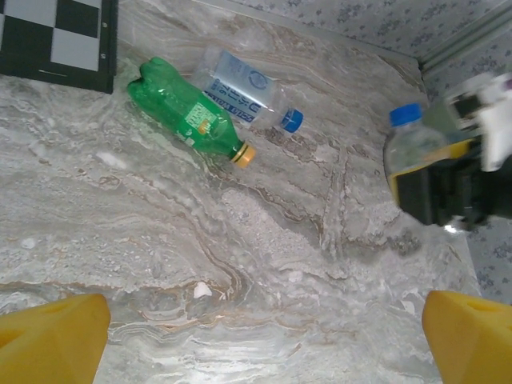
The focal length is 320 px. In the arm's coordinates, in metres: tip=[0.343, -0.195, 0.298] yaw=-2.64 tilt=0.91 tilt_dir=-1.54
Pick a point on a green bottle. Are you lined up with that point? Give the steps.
Green bottle: pixel (184, 108)
Where the gripper would land if lowered vertically: (130, 303)
Offset right in the image ≈ 0.023 m
Offset up in the image ≈ 0.204 m
Image right, in the arm's axes = (cos(yaw), sin(yaw)) = (cos(-2.64), sin(-2.64)) = (-0.877, -0.481)
Image up, in the arm's axes = (-sin(yaw), cos(yaw)) = (0.481, -0.877)
Move = offset right × image right + offset up × image up = 0.023 × (-0.877, -0.481) + 0.204 × (0.481, -0.877) = (0.078, -0.190) m
New position = tip + move = (0.343, -0.195) + (0.078, -0.190) = (0.421, -0.385) m
Distance to move = √(0.078² + (-0.190)²) = 0.205 m
Lined up (within 0.02 m)? 0.205 ≥ 0.02, so no
